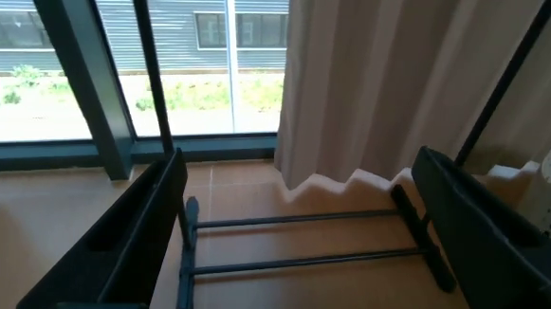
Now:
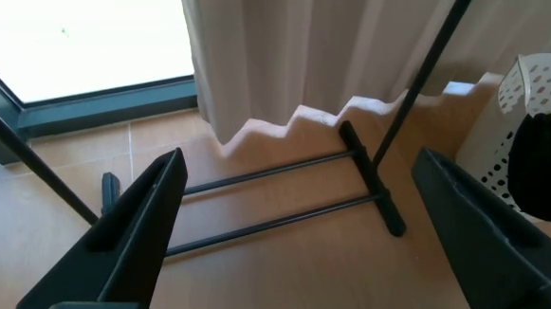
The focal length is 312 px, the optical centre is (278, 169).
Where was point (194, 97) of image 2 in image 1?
[271, 149]
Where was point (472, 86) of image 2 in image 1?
[517, 171]
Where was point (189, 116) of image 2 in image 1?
[262, 164]
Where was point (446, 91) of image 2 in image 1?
[492, 172]
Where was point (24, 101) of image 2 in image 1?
[138, 136]
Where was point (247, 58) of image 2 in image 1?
[323, 119]
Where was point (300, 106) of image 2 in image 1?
[357, 170]
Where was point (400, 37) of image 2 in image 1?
[450, 118]
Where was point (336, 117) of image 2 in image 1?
[389, 182]
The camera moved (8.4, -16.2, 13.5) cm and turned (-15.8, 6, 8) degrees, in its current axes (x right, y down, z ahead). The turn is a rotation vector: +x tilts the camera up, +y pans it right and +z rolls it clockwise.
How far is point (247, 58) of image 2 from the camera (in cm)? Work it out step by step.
Match in image 1: (323, 119)
Lens distortion: small
With the camera's turn undone = (323, 119) rotated by (15.8, -6, -8) degrees = (278, 21)
Shift in y = 21 - 58 = -37 px
Pixels from centre = 21 - 169 = -148 px
Depth = (focal length × move down - pixels from centre × move ahead) / shift = (312 × (-16.2) - (-148) × 13.5) / (-37) = (-5054.4 - (-1998)) / (-37) = -3056.4 / (-37) = 82.6 cm
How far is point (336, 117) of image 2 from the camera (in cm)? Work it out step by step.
Match in image 1: (389, 182)
Lens distortion: small
With the camera's turn undone = (389, 182) rotated by (15.8, -6, -8) degrees = (351, 82)
Shift in y = 82 - 117 = -35 px
Pixels from centre = 82 - 169 = -87 px
Depth = (focal length × move down - pixels from centre × move ahead) / shift = (312 × (-16.2) - (-87) × 13.5) / (-35) = (-5054.4 - (-1174.5)) / (-35) = -3879.9 / (-35) = 110.9 cm
